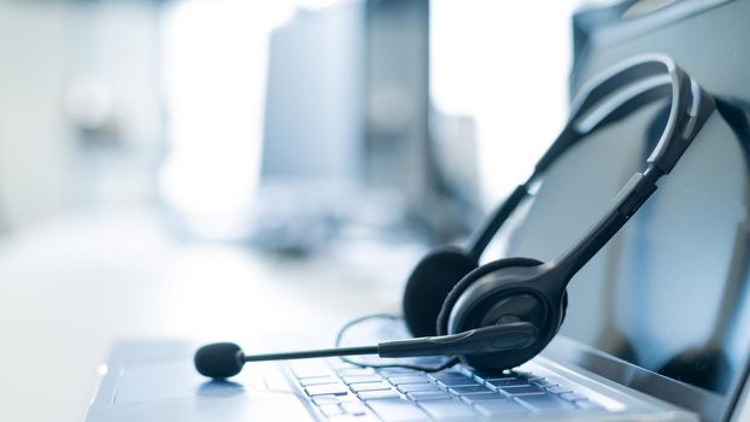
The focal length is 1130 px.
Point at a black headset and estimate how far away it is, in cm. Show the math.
Position in the image: (521, 286)
Endpoints: (214, 376), (709, 94)
Span in the image = √((709 − 214)² + (376 − 94)²) = 570 px
Actual span ≈ 23.9 cm
Distance = focal length × actual span / span in the image = 1130 × 23.9 / 570 = 47.4 cm
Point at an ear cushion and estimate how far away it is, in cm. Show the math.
Position in the image: (473, 279)
Endpoints: (435, 327), (531, 258)
Span in the image = √((531 − 435)² + (327 − 258)²) = 118 px
Actual span ≈ 5.0 cm
Distance = focal length × actual span / span in the image = 1130 × 5.0 / 118 = 47.9 cm
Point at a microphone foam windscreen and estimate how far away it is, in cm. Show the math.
Position in the image: (218, 359)
Endpoints: (193, 361), (241, 358)
Span in the image = √((241 − 193)² + (361 − 358)²) = 48 px
Actual span ≈ 2.1 cm
Distance = focal length × actual span / span in the image = 1130 × 2.1 / 48 = 49.4 cm
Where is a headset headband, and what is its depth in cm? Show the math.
Position in the image: (610, 110)
Endpoints: (468, 247), (690, 78)
Span in the image = √((690 − 468)² + (247 − 78)²) = 279 px
Actual span ≈ 13.8 cm
Distance = focal length × actual span / span in the image = 1130 × 13.8 / 279 = 55.9 cm
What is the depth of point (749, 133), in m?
0.47
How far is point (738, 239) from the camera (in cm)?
45.5
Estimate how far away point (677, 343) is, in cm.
45.9
